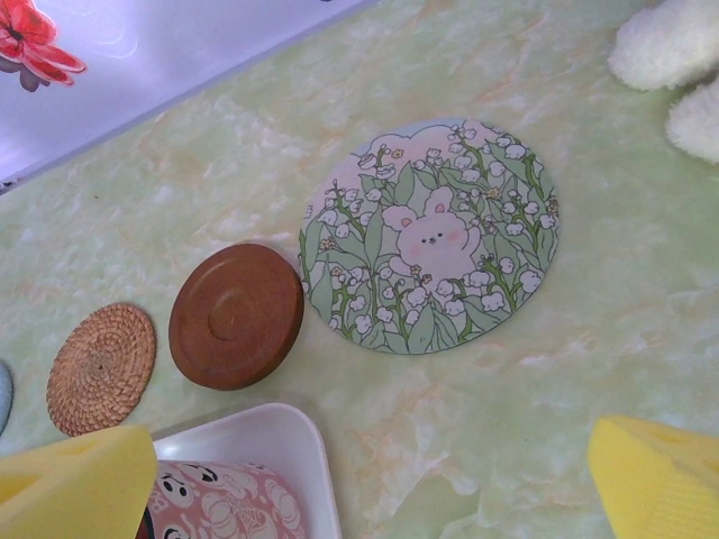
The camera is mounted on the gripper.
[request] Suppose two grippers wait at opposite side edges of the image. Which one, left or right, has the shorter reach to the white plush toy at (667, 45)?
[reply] right
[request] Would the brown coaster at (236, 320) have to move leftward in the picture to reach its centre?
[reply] no
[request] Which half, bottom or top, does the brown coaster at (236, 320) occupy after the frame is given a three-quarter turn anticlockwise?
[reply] top
